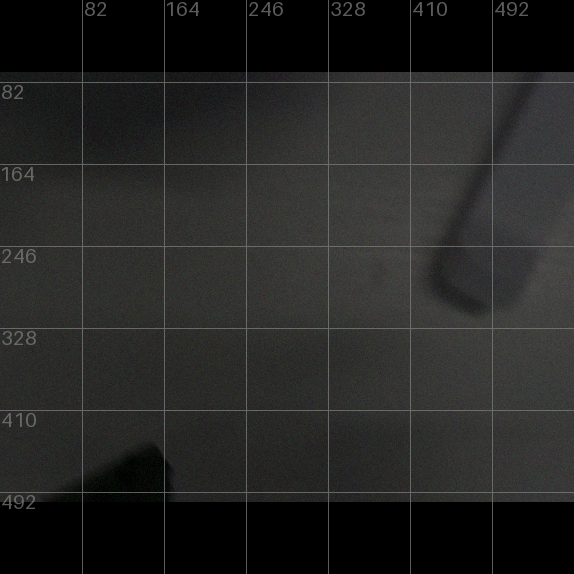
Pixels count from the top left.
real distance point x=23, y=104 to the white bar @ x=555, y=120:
18.5 cm.
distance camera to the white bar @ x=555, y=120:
23.1 cm.
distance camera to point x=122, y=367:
25.9 cm.
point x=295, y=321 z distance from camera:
25.5 cm.
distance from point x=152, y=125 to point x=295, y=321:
8.6 cm.
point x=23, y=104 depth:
26.5 cm.
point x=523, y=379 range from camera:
24.8 cm.
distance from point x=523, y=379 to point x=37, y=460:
18.0 cm.
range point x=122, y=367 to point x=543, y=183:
16.1 cm.
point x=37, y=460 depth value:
25.9 cm.
